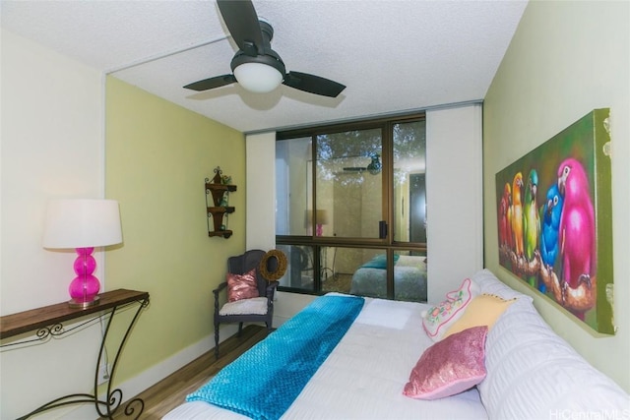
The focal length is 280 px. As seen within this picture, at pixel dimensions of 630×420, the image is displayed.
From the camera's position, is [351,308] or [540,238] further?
[351,308]

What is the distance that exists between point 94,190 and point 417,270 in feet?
9.97

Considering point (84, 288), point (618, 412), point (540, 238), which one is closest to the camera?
point (618, 412)

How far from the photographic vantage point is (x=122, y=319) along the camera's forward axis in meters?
2.31

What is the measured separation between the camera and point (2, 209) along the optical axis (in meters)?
1.67

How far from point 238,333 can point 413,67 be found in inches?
130

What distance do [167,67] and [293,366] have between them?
222cm

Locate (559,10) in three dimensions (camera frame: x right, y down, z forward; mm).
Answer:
(1015, -829, 1164)

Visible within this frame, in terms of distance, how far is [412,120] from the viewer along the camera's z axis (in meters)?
3.06

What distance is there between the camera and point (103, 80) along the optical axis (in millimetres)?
2178

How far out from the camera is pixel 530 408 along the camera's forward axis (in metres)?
0.87

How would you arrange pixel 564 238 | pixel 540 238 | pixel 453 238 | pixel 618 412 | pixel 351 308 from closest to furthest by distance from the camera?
pixel 618 412
pixel 564 238
pixel 540 238
pixel 351 308
pixel 453 238

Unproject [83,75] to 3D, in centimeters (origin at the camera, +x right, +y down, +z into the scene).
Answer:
(-171, -99, 206)

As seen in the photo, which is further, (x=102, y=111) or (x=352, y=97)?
(x=352, y=97)

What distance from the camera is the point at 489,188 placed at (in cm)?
249

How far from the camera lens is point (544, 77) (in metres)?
1.33

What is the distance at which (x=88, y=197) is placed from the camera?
2090 millimetres

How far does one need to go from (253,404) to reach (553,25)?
2.08 m

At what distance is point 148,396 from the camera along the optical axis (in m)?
2.32

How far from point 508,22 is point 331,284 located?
290 centimetres

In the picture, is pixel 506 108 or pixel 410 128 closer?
pixel 506 108

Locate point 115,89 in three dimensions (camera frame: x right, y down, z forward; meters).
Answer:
(-1.61, -0.98, 2.27)

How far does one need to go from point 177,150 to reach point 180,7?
154 cm
